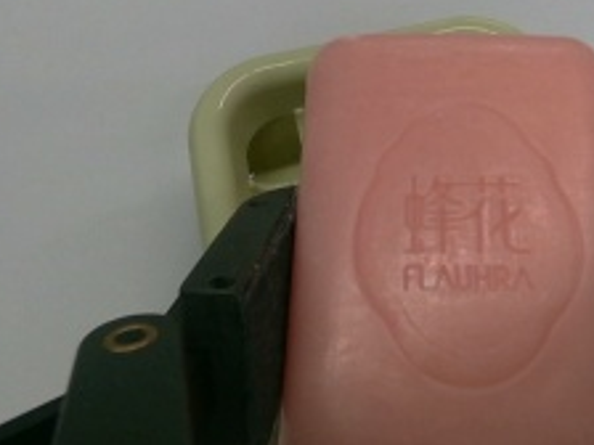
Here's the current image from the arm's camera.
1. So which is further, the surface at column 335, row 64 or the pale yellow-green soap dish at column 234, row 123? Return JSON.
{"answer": "pale yellow-green soap dish at column 234, row 123"}
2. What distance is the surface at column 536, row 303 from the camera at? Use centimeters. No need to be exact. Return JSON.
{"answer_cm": 7}
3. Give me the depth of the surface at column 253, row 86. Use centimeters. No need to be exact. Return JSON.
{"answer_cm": 13}
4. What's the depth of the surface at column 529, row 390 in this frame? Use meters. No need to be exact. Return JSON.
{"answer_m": 0.06}
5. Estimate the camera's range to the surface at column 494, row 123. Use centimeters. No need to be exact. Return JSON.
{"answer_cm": 7}
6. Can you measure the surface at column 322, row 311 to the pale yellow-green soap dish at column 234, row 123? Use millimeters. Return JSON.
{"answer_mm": 69}
